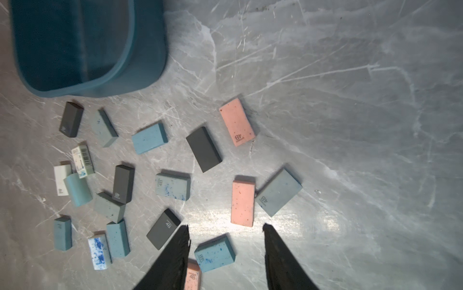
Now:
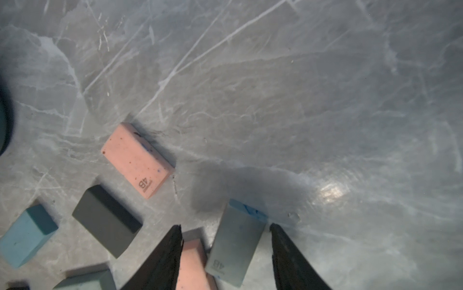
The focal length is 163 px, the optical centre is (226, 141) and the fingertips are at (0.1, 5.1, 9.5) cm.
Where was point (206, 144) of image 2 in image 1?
[281, 130]
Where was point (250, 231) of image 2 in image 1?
[291, 188]
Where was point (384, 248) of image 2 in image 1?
[365, 232]
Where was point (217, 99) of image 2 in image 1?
[299, 107]
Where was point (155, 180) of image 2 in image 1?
[245, 138]
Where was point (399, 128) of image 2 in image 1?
[404, 168]
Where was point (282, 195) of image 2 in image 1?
[316, 178]
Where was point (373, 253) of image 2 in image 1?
[357, 232]
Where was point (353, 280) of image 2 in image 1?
[338, 243]
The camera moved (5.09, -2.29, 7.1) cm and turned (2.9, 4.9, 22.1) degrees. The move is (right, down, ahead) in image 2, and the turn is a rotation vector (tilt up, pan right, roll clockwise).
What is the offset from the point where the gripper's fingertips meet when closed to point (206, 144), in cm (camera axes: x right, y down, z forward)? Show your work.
Same point in image 1: (281, 130)
Lens distortion: small
Without the rotation = (281, 130) rotated by (-2.9, -4.9, -22.1) degrees = (260, 122)
Disparity in x = 260 − 206 = 54 px
Pixels from centre = 260 − 226 = 34 px
Depth = (focal length × move right − pixels from centre × move ahead) / disparity = (163 × 5.09 − 34 × 7.1) / 54 = (829.67 − 241.4) / 54 = 588.27 / 54 = 10.9 cm
Right of the camera = (x − centre x) × depth / focal length = (206 − 226) × 10.9 / 163 = -1.3 cm
Down from the camera = (y − centre y) × depth / focal length = (144 − 141) × 10.9 / 163 = 0.2 cm
From the fingertips = (right, down, depth) − fingertips = (-1.3, 0.2, 10.9) − (0.1, 5.1, 9.5) = (-1.4, -4.9, 1.4) cm
Would closing now pinch that exact spot? no
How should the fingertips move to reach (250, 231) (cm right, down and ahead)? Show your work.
Same point in image 1: (291, 188)
Lens distortion: small
Without the rotation = (291, 188) rotated by (-2.9, -4.9, -22.1) degrees = (290, 170)
Disparity in y = 170 − 231 = -61 px
Pixels from centre = 170 − 141 = 29 px
Depth = (focal length × move down − pixels from centre × move ahead) / disparity = (163 × (-2.29) − 29 × 7.1) / (-61) = (-373.27 − 205.9) / (-61) = -579.17 / (-61) = 9.5 cm
Right of the camera ≈ 1.4 cm
Down from the camera ≈ 4.9 cm
From the fingertips = (right, down, depth) − fingertips = (1.4, 4.9, 9.5) − (0.1, 5.1, 9.5) = (1.3, -0.2, 0.0) cm
Would closing now pinch that exact spot? yes
